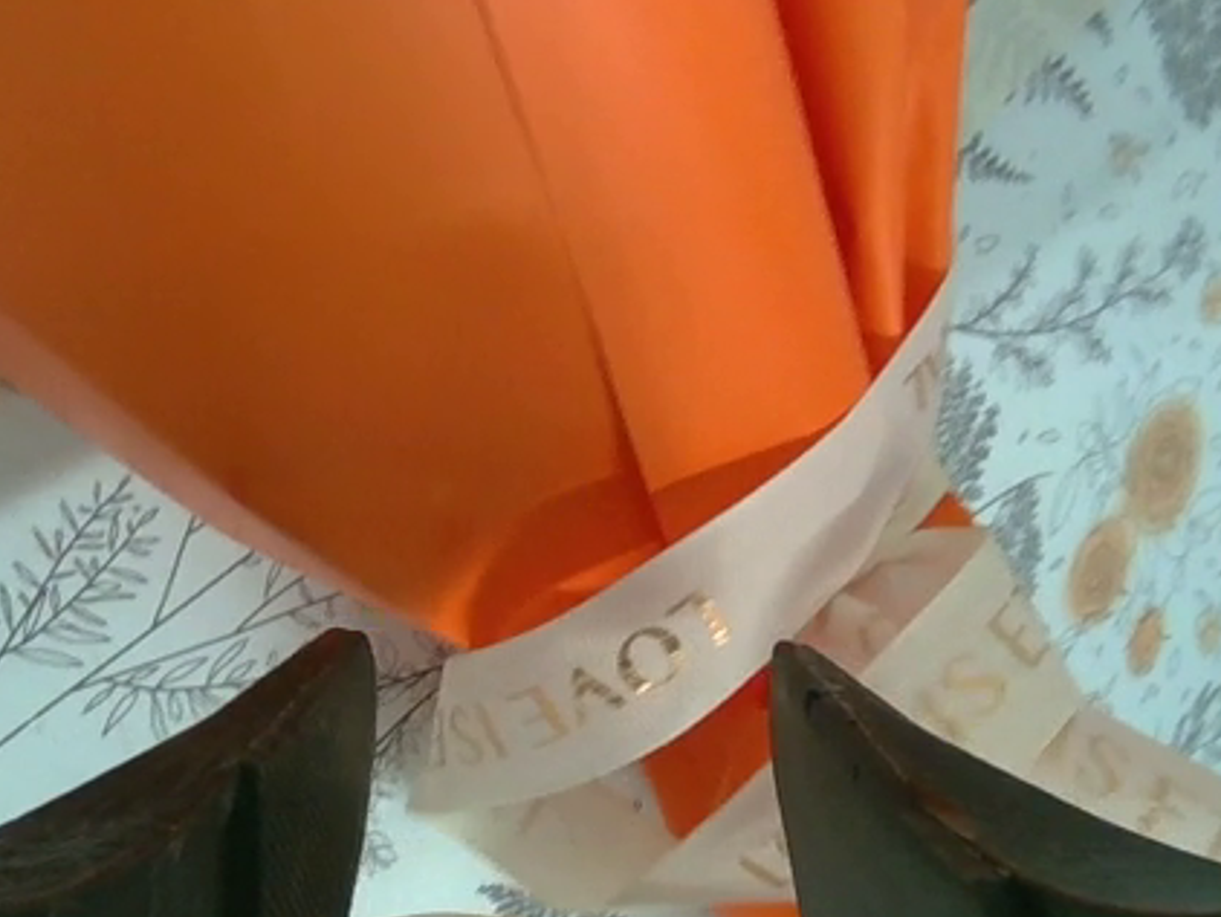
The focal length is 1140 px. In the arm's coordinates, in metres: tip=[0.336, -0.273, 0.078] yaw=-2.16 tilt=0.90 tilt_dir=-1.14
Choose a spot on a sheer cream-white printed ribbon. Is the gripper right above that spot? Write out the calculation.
Sheer cream-white printed ribbon: pixel (823, 559)
Where the gripper would land: (512, 637)
Offset right in the picture: about 0.046 m
Offset up in the picture: about 0.008 m
Picture right, in the arm's axes = (cos(yaw), sin(yaw)) = (cos(-2.16), sin(-2.16)) = (-0.556, -0.831)
Picture up, in the arm's axes = (-sin(yaw), cos(yaw)) = (0.831, -0.556)
Move = offset right * picture right + offset up * picture up = 0.046 * (-0.556, -0.831) + 0.008 * (0.831, -0.556) = (-0.019, -0.043) m
Target = tip + move = (0.336, -0.273) + (-0.019, -0.043) = (0.317, -0.316) m
Distance to move = sqrt((-0.019)^2 + (-0.043)^2) = 0.047 m
Lined up (within 0.02 m)? 0.047 >= 0.02, so no
